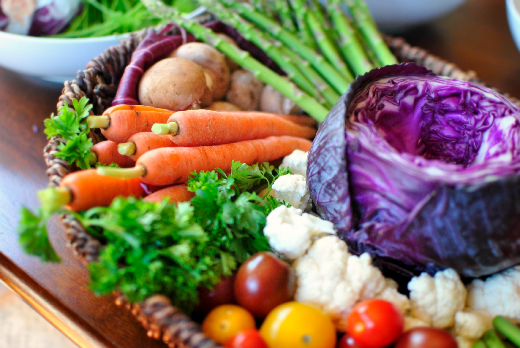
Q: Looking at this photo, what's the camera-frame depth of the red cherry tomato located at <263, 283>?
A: 25.9 centimetres
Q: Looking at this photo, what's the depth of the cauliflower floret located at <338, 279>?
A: 27.4 centimetres
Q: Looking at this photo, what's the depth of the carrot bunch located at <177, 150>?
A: 31.3 centimetres
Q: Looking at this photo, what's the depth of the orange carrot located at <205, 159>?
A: 33.0 centimetres
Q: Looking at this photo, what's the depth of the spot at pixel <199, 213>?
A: 29.5 centimetres
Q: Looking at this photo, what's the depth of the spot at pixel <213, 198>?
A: 29.4 centimetres
